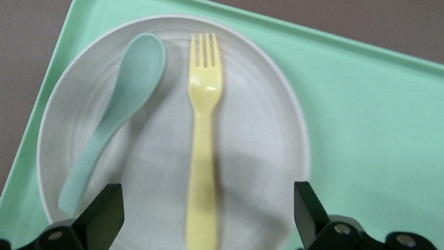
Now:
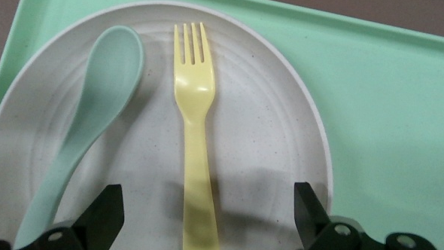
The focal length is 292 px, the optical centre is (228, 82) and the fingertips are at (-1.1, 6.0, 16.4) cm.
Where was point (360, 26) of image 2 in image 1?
[348, 45]
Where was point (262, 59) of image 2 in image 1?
[261, 67]
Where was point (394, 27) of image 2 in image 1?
[377, 47]
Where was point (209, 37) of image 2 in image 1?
[220, 45]
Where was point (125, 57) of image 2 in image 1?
[150, 58]
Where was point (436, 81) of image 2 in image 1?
[410, 95]
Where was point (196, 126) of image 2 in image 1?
[204, 118]
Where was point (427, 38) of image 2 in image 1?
[405, 58]
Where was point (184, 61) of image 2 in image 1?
[198, 64]
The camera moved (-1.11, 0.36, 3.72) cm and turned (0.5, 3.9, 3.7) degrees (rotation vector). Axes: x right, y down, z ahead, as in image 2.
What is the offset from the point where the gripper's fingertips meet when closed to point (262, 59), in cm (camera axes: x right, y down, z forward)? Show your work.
In image 1: (261, 67)
Lens distortion: small
Without the rotation = (261, 67) rotated by (-0.5, -3.9, -3.7) degrees = (240, 68)
Parallax in x = 240 - 262 = -22 px
Pixels from centre = 240 - 228 = 12 px
Depth = (focal length * move right - pixels from centre * move ahead) / parallax = (292 * (-1.11) - 12 * 3.72) / (-22) = (-324.12 - 44.64) / (-22) = -368.76 / (-22) = 16.8 cm
Right of the camera = (x - centre x) * depth / focal length = (262 - 228) * 16.8 / 292 = 2.0 cm
Down from the camera = (y - centre y) * depth / focal length = (59 - 82) * 16.8 / 292 = -1.3 cm
From the fingertips = (right, down, depth) - fingertips = (2.0, -1.3, 16.8) - (-1.1, 6.0, 16.4) = (3.1, -7.3, 0.4) cm
Would closing now pinch that exact spot? no
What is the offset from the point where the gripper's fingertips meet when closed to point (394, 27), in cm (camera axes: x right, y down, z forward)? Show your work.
In image 1: (377, 47)
Lens distortion: small
Without the rotation = (377, 47) rotated by (-0.5, -3.9, -3.7) degrees = (350, 42)
Parallax in x = 350 - 394 = -44 px
Pixels from centre = 350 - 228 = 122 px
Depth = (focal length * move right - pixels from centre * move ahead) / parallax = (292 * (-1.11) - 122 * 3.72) / (-44) = (-324.12 - 453.84) / (-44) = -777.96 / (-44) = 17.7 cm
Right of the camera ~ 10.2 cm
Down from the camera ~ -3.4 cm
From the fingertips = (right, down, depth) - fingertips = (10.2, -3.4, 17.7) - (-1.1, 6.0, 16.4) = (11.3, -9.4, 1.3) cm
Would closing now pinch that exact spot? no
